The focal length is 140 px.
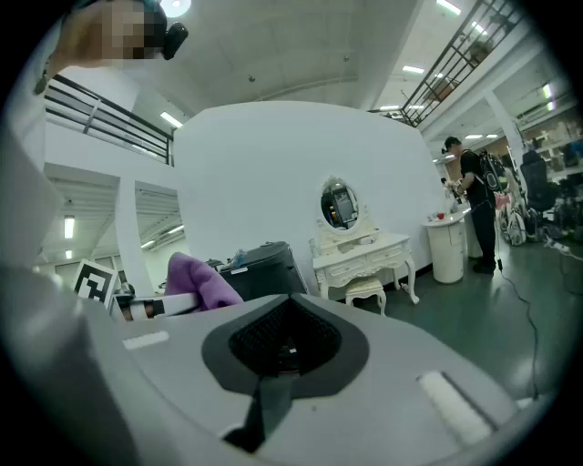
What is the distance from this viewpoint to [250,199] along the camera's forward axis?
1.70 metres

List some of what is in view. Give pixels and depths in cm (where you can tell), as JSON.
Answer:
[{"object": "mirror", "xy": [340, 205]}, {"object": "cloth", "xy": [201, 279], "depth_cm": 18.2}]

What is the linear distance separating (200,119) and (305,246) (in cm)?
280.9

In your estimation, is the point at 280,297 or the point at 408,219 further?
the point at 408,219

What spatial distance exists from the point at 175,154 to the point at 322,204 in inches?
106.31

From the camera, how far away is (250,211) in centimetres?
170.4

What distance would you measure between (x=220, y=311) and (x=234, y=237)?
1811mm

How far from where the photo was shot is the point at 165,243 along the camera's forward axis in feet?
10.26

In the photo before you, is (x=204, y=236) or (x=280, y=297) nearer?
(x=280, y=297)

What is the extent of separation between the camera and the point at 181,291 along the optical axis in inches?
6.75

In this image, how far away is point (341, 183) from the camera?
5.084 ft

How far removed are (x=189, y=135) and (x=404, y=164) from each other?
349.1 cm

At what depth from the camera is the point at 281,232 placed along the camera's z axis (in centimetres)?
166.5

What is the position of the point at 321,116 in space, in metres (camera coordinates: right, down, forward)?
(0.421, -1.574, 1.589)

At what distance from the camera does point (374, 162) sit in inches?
60.03

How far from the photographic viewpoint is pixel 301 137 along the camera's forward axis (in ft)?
5.30

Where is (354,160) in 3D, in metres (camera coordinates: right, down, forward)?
(0.809, -0.874, 1.551)

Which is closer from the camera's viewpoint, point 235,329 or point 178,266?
point 235,329
